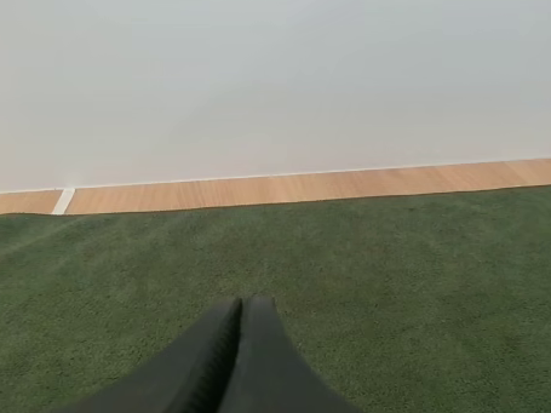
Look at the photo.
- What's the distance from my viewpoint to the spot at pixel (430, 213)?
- approx. 41.8 cm
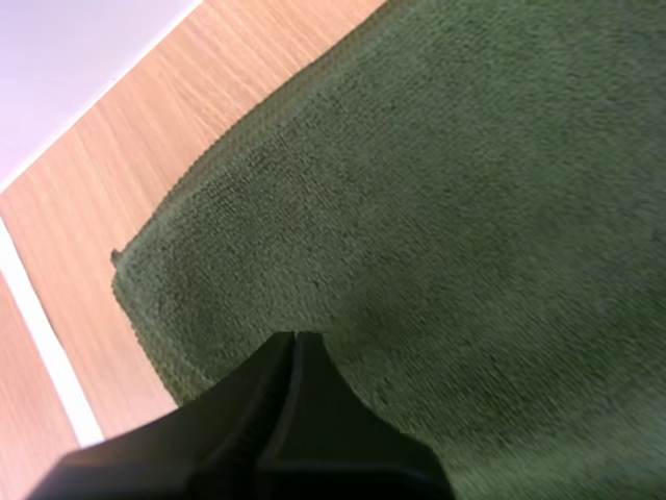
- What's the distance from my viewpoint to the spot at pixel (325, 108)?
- approx. 13.7 cm
